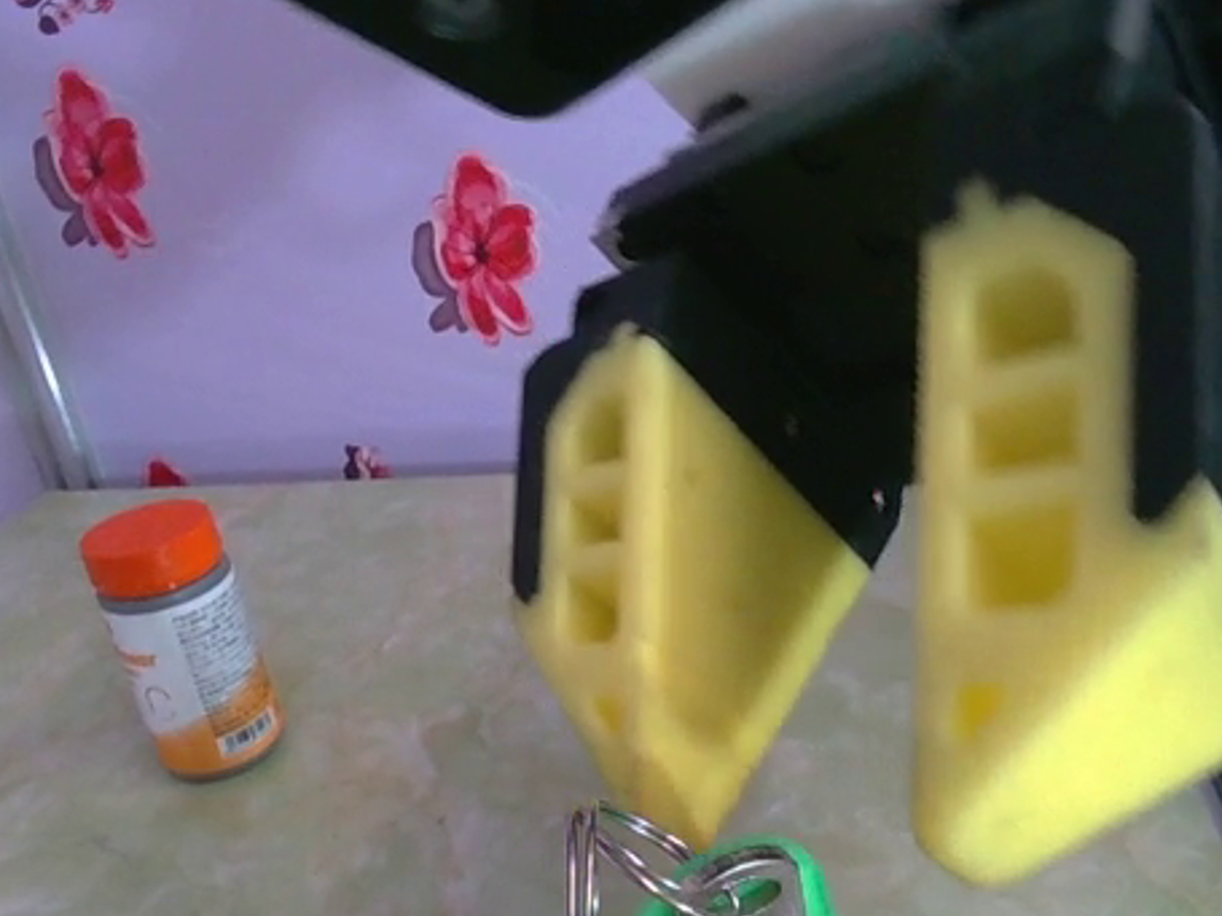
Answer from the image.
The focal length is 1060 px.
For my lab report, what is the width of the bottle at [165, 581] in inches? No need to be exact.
2 inches

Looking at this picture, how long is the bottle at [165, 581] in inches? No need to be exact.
4 inches

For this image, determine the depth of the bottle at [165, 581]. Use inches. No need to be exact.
16 inches

